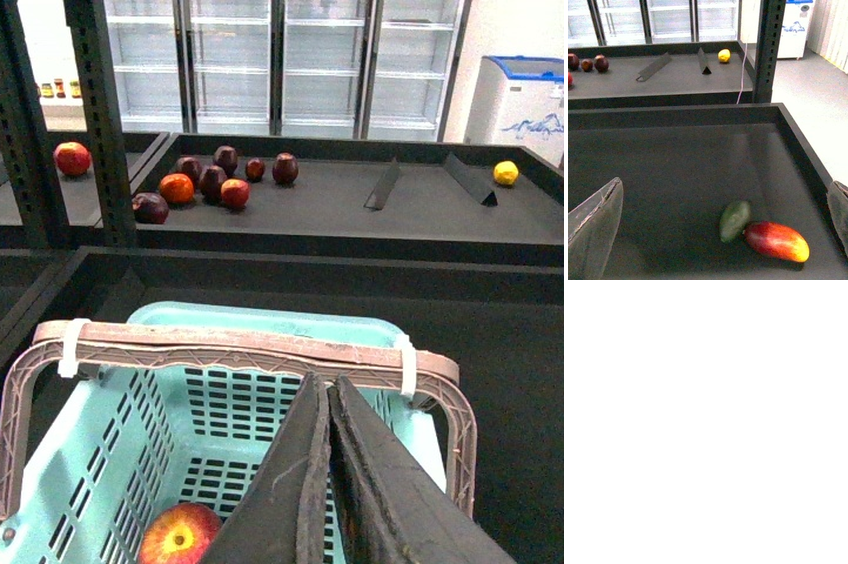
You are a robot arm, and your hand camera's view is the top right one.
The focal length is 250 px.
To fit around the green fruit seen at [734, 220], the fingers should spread 52 millimeters.
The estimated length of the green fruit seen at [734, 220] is 96 millimeters.
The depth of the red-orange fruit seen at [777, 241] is 455 millimeters.
